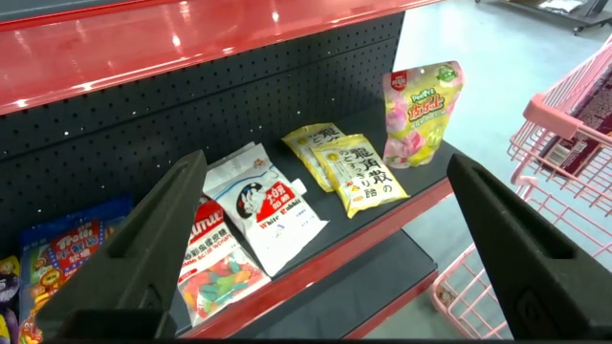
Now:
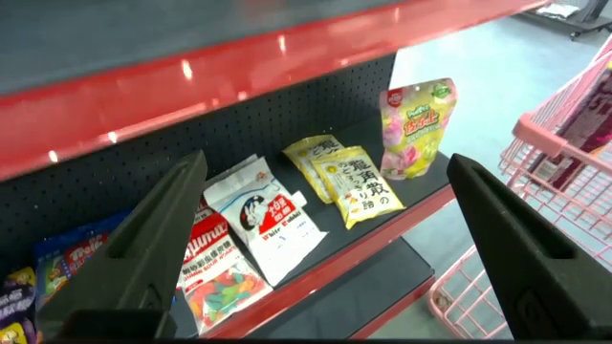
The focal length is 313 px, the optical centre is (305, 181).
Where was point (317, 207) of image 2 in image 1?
[318, 196]
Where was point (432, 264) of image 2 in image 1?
[435, 258]
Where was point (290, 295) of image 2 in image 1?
[288, 287]
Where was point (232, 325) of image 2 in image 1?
[228, 317]
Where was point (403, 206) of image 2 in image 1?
[407, 195]
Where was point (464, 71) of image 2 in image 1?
[465, 65]
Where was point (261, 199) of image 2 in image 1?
[259, 186]
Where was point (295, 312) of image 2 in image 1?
[295, 307]
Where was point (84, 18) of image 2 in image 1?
out of view
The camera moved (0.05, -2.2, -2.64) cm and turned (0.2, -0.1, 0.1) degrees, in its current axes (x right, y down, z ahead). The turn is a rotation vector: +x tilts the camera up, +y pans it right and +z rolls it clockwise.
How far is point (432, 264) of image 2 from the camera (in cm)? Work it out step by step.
Same point in image 1: (435, 258)
Lens distortion: small
Corrected for the turn = (435, 258) rotated by (-0.2, 0.1, -0.1) degrees = (436, 259)
Shift in y = 259 − 264 = -5 px, too small to triangulate
Depth by eye ≈ 101.4 cm
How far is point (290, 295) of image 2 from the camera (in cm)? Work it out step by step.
Same point in image 1: (288, 287)
Lens distortion: small
Corrected for the turn = (288, 287) rotated by (-0.2, 0.1, -0.1) degrees = (289, 288)
Shift in y = 288 − 295 = -7 px, too small to triangulate
Depth by eye ≈ 53.4 cm
